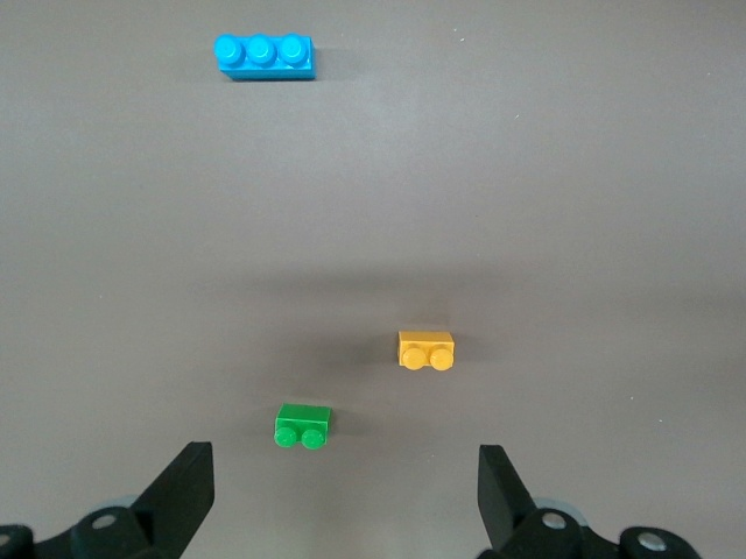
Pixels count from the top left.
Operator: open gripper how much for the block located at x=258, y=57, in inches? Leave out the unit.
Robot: 1.8
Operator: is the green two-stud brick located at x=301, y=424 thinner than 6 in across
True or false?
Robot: True
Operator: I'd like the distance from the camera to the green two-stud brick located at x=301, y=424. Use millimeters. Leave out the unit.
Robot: 543
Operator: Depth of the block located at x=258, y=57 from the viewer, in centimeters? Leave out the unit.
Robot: 44.8
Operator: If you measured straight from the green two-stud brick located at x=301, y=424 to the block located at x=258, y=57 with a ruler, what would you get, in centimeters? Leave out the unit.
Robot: 40.7
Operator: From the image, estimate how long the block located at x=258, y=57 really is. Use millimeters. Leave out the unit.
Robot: 97
